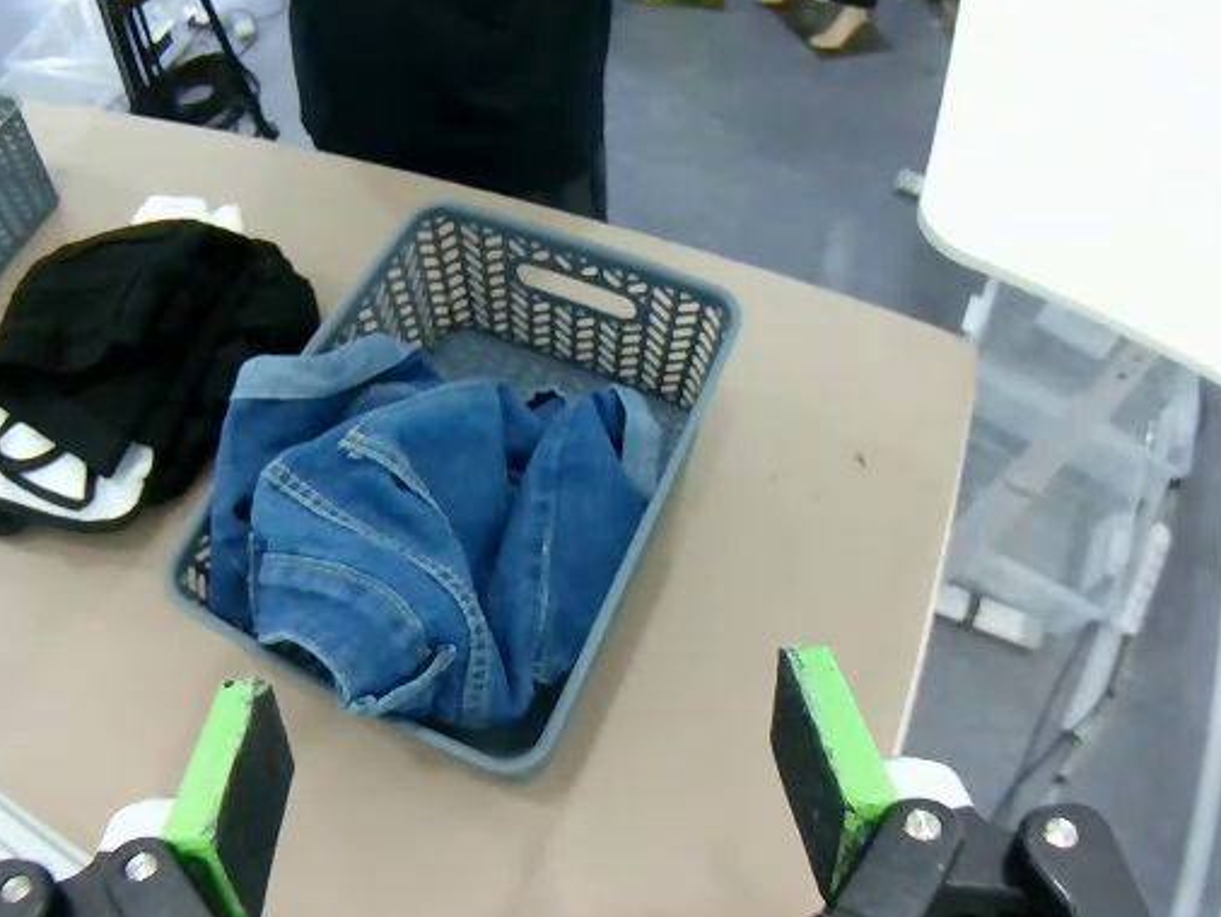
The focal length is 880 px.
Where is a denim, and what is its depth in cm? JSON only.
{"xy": [433, 534], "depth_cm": 42.1}
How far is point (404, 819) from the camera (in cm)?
48.6
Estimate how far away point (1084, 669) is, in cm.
140.0
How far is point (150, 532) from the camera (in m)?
0.57
